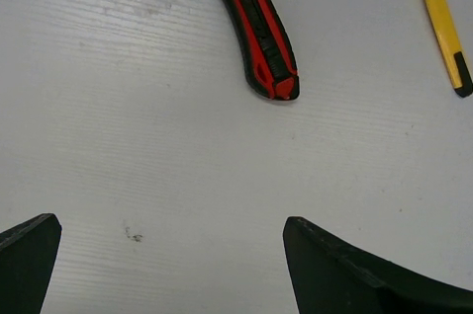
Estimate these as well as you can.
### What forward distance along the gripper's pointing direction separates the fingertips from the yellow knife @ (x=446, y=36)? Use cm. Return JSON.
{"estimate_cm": 21.0}

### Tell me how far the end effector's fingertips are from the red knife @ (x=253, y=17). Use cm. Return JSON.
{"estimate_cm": 21.3}

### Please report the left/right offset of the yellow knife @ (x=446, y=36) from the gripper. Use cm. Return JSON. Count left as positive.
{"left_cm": -21.9}

